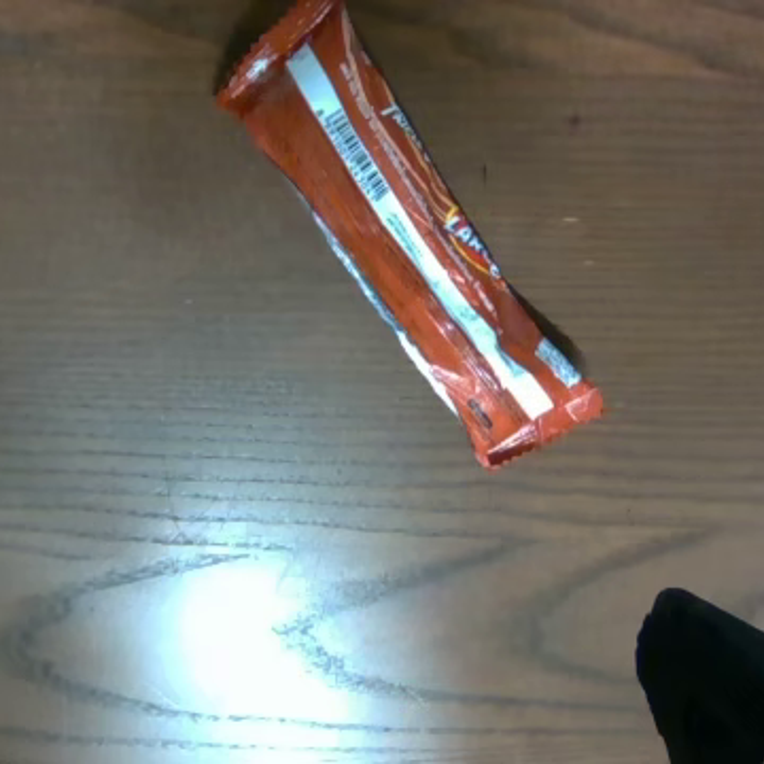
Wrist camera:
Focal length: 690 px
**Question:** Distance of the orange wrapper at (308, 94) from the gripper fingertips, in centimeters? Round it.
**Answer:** 19 cm.

